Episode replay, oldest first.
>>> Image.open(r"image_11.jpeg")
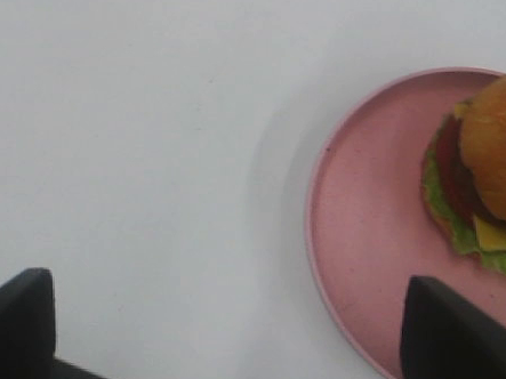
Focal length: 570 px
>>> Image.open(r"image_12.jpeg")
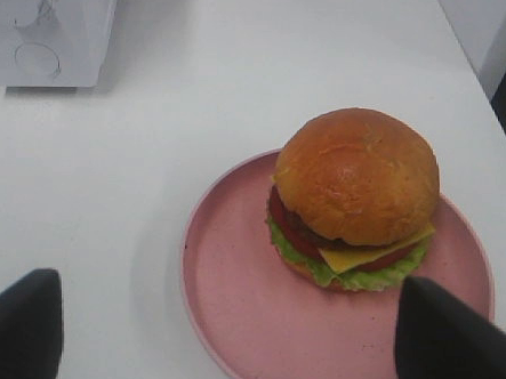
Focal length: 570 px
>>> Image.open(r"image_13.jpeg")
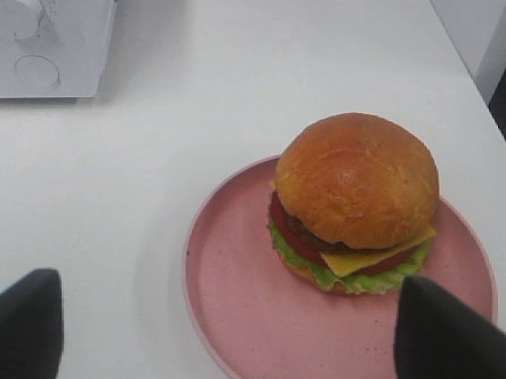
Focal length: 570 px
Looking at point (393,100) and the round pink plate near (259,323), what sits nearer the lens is the round pink plate near (259,323).
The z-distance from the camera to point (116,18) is 24 inches.
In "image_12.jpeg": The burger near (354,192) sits 13 inches from the camera.
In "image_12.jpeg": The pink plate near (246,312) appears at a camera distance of 15 inches.
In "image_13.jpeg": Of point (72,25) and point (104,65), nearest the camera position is point (72,25).
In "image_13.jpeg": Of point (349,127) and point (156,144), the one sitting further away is point (156,144).
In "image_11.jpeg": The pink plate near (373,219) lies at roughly 13 inches from the camera.
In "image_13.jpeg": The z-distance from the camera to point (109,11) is 22 inches.
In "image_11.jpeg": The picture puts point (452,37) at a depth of 15 inches.
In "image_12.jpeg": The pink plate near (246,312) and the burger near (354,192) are 4 inches apart.
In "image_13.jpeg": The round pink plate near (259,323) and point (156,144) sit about 7 inches from each other.
